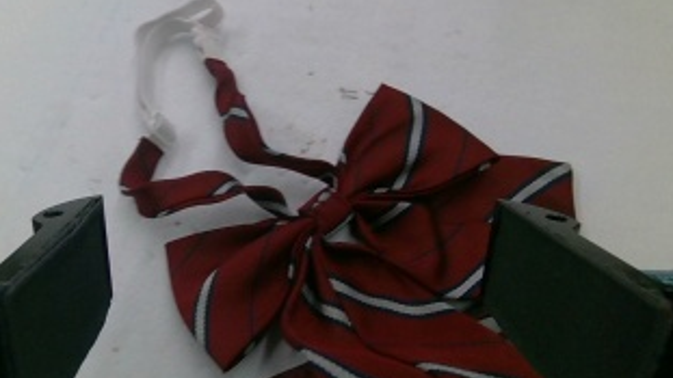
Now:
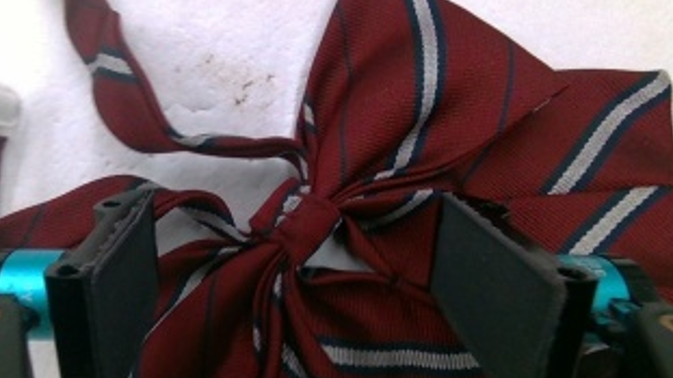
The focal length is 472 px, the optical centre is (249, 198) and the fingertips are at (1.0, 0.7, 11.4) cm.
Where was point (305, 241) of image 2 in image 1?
[329, 219]
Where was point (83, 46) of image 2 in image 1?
[221, 108]
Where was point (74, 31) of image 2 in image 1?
[218, 100]
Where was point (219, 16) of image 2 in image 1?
[300, 105]
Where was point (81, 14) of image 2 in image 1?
[223, 92]
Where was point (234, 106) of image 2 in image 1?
[301, 153]
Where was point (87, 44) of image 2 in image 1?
[224, 107]
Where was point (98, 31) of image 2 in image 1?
[232, 101]
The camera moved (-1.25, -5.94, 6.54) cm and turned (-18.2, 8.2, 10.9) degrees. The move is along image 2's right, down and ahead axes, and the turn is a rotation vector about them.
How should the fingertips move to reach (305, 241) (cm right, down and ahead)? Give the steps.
Same point in image 1: (329, 219)
Lens distortion: small
Corrected for the turn = (329, 219) rotated by (18.2, -8.2, -10.9) degrees = (250, 57)
Shift in y = 57 - 241 = -184 px
Pixels from centre = 57 - 198 = -141 px
Depth = (focal length * move down - pixels from centre * move ahead) / shift = (472 * (-5.94) - (-141) * 6.54) / (-184) = (-2803.68 - (-922.14)) / (-184) = -1881.54 / (-184) = 10.2 cm
Right of the camera = (x - centre x) * depth / focal length = (305 - 249) * 10.2 / 472 = 1.2 cm
Down from the camera = (y - centre y) * depth / focal length = (241 - 198) * 10.2 / 472 = 0.9 cm
From the fingertips = (right, down, depth) - fingertips = (1.2, 0.9, 10.2) - (1.0, 0.7, 11.4) = (0.2, 0.2, -1.2) cm
Between the fingers? yes
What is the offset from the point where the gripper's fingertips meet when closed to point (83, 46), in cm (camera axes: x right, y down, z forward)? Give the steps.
Same point in image 1: (221, 108)
Lens distortion: small
Corrected for the turn = (221, 108) rotated by (18.2, -8.2, -10.9) degrees = (109, -52)
Shift in y = -52 - 46 = -98 px
Pixels from centre = -52 - 198 = -250 px
Depth = (focal length * move down - pixels from centre * move ahead) / shift = (472 * (-5.94) - (-250) * 6.54) / (-98) = (-2803.68 - (-1635)) / (-98) = -1168.68 / (-98) = 11.9 cm
Right of the camera = (x - centre x) * depth / focal length = (83 - 249) * 11.9 / 472 = -4.2 cm
Down from the camera = (y - centre y) * depth / focal length = (46 - 198) * 11.9 / 472 = -3.8 cm
From the fingertips = (right, down, depth) - fingertips = (-4.2, -3.8, 11.9) - (1.0, 0.7, 11.4) = (-5.2, -4.5, 0.5) cm
Between the fingers? no
